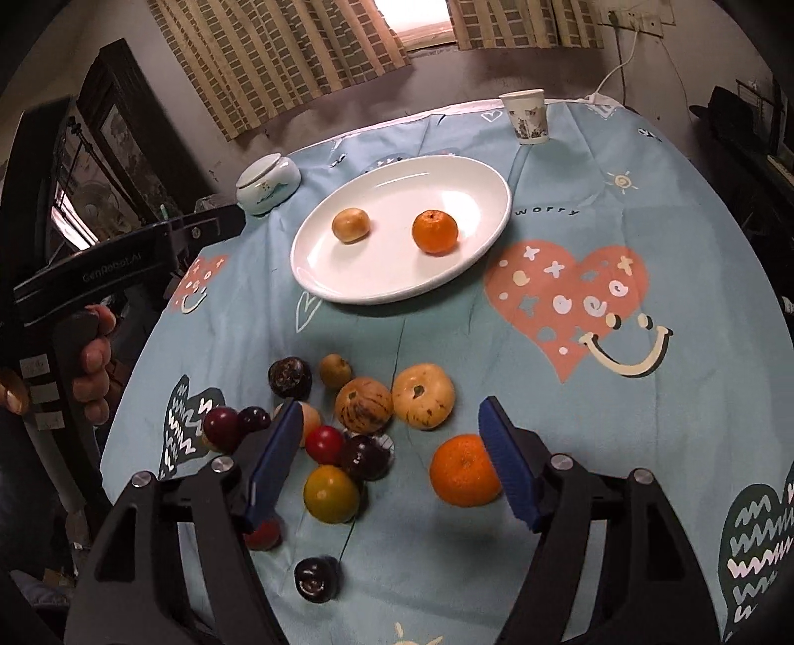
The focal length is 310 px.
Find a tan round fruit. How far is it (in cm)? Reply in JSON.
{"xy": [351, 225], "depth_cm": 33.5}
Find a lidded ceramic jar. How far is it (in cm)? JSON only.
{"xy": [267, 182], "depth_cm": 48.6}
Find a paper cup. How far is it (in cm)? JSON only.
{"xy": [529, 115], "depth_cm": 33.0}
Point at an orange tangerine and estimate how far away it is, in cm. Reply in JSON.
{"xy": [434, 232], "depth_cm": 27.1}
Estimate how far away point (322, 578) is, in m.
0.14
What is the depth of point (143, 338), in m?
1.54
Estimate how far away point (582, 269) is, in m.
0.23
